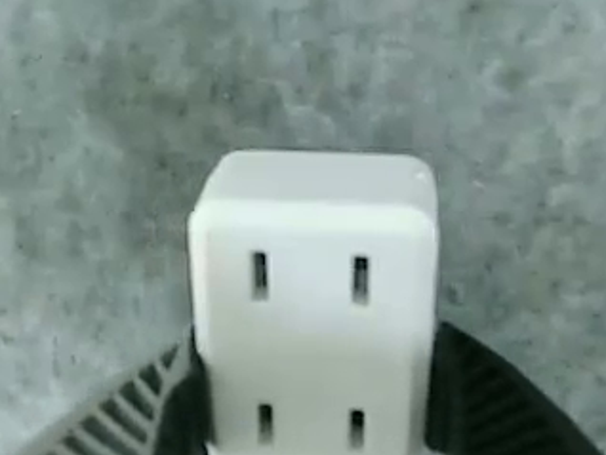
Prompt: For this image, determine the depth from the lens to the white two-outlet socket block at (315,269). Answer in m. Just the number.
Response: 0.108

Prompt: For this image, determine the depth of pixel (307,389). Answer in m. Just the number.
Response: 0.115

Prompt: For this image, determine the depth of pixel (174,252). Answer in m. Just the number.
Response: 0.156

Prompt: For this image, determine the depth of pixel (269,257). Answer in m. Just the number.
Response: 0.109

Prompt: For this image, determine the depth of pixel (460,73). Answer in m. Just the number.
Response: 0.135

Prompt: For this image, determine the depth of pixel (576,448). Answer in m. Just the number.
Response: 0.100

